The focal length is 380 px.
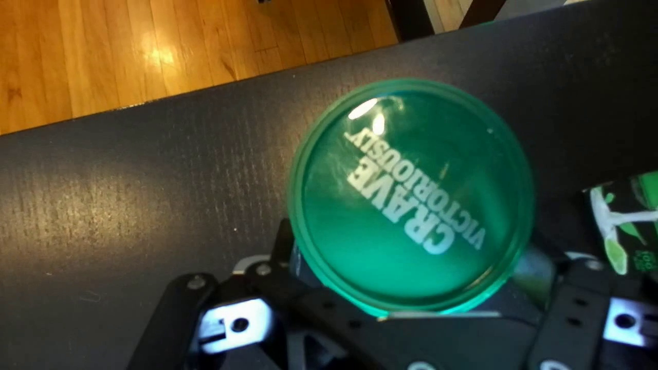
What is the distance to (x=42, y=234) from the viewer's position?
0.656ft

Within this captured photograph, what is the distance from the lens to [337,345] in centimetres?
8.0

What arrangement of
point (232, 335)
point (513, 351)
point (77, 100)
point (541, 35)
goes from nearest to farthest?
1. point (513, 351)
2. point (232, 335)
3. point (541, 35)
4. point (77, 100)

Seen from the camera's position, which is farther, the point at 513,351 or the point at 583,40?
the point at 583,40

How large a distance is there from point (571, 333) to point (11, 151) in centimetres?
26.7

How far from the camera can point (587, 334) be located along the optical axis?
0.080 metres

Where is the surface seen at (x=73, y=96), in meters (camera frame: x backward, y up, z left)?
(-1.139, 0.274, 0.777)

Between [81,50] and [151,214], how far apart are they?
49.48 inches

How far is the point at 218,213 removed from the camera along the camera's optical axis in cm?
19.8

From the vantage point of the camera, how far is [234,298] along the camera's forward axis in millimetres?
111

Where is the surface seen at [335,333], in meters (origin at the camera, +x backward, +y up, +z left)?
(-0.082, -0.032, -0.001)

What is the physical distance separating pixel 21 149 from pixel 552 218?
28.7 cm

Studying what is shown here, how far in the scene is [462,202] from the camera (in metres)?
0.135

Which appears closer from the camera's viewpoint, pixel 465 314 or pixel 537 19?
pixel 465 314

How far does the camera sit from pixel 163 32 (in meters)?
1.171

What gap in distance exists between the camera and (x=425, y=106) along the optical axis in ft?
0.460

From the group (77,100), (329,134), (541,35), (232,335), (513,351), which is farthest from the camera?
(77,100)

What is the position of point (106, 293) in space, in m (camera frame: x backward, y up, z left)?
(-0.193, -0.054, 0.115)

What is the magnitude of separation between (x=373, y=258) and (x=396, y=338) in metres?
0.055

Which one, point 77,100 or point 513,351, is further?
point 77,100

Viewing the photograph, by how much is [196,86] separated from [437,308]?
3.783 feet

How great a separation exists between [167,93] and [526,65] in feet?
3.695

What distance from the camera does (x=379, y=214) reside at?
13.4 centimetres
